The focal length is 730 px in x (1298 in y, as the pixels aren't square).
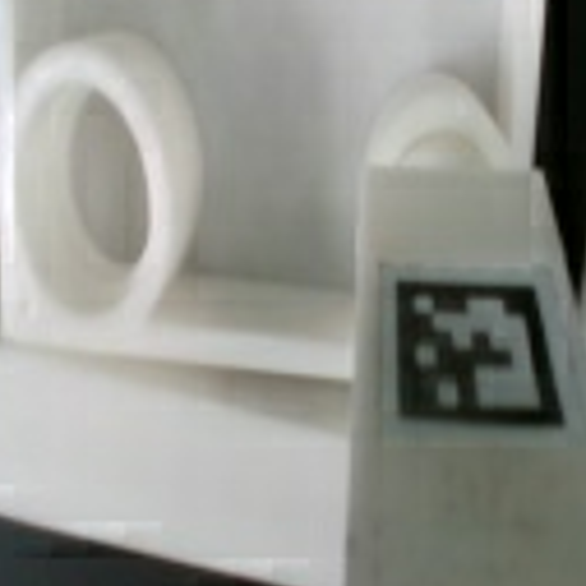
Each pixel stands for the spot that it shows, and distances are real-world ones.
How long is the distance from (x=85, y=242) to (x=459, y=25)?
87mm

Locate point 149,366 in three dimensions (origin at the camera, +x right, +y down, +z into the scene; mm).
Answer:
(-29, 9, 152)

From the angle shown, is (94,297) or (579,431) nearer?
(579,431)

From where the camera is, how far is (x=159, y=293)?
15.3 cm

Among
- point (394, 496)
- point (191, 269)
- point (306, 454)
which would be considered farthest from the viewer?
point (191, 269)

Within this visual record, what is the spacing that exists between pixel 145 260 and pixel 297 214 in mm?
35

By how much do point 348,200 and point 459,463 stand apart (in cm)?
8.9

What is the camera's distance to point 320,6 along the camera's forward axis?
0.529ft

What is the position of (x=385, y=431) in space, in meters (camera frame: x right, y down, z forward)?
(0.011, 0.009, 0.085)

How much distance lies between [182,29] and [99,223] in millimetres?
31

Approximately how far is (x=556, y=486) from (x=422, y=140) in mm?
79

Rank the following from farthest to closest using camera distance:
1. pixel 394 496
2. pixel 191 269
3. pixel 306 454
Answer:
pixel 191 269 → pixel 306 454 → pixel 394 496

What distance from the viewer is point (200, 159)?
0.17 m

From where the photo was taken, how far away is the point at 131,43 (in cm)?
15.6

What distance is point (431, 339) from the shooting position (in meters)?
0.10

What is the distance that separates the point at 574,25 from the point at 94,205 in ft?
0.36

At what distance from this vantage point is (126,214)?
17.2cm

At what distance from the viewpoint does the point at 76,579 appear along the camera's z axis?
0.19 m

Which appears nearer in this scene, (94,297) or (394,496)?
(394,496)

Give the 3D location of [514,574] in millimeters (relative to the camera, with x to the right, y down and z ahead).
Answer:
(22, 16, 71)

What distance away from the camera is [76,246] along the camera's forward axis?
0.542 feet

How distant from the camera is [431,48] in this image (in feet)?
0.52

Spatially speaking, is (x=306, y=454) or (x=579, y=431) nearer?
(x=579, y=431)
